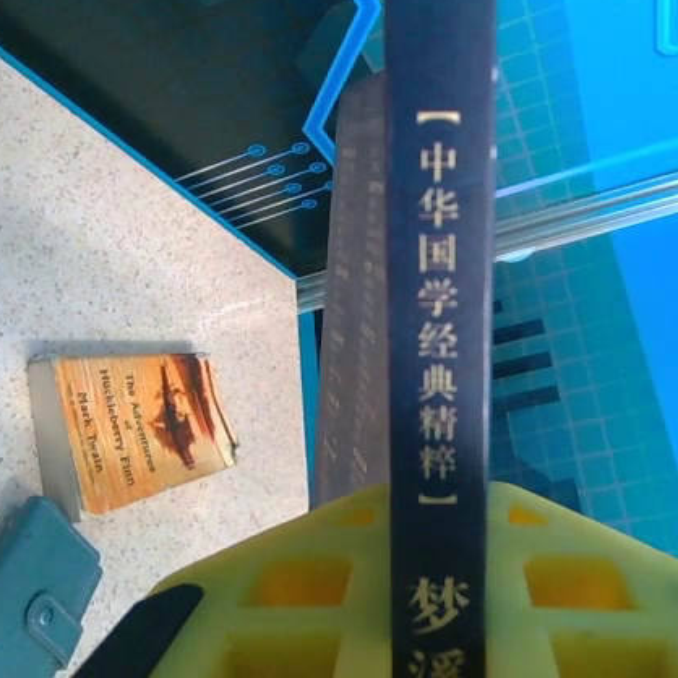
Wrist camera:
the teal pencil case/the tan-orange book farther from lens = The tan-orange book.
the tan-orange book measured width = 10.5 cm.
